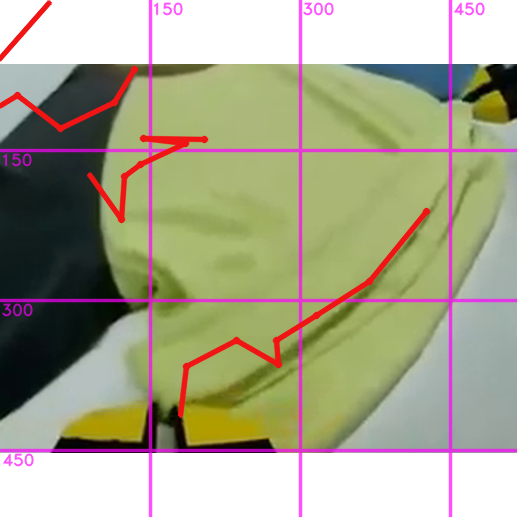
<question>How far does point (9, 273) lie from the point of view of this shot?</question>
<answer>5.5 inches</answer>
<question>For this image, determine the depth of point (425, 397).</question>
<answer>6.2 inches</answer>
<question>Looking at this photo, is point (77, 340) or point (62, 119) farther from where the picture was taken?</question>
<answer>point (62, 119)</answer>
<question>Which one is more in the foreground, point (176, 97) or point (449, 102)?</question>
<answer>point (176, 97)</answer>
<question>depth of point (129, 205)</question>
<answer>6.8 inches</answer>
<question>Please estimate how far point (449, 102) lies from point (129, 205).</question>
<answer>13.2 inches</answer>
